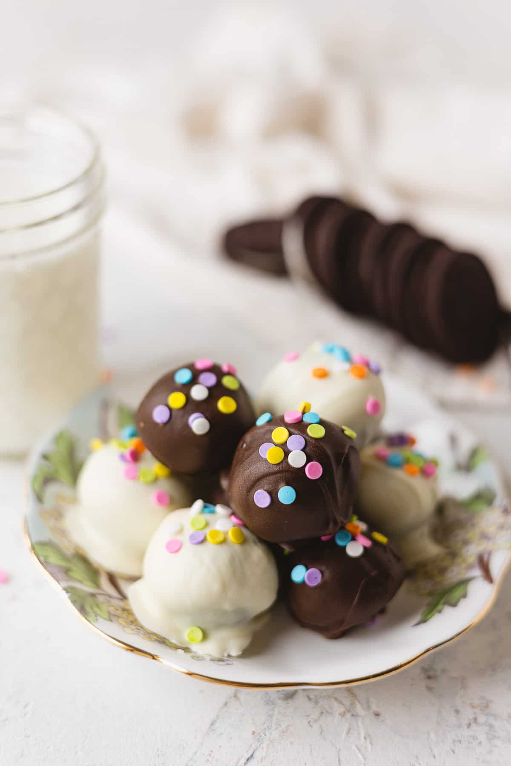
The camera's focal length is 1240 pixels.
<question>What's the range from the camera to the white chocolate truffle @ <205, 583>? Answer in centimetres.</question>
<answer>Estimated at 31.6 cm.</answer>
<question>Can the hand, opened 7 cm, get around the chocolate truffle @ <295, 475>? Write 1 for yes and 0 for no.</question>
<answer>1</answer>
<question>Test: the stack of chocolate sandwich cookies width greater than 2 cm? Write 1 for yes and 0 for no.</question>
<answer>1</answer>
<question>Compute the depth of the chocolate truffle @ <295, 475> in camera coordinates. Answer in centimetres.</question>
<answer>It's 31.5 cm away.</answer>
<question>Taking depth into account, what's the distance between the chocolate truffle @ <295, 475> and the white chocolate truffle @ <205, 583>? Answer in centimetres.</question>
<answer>I'd say 3.6 cm.</answer>
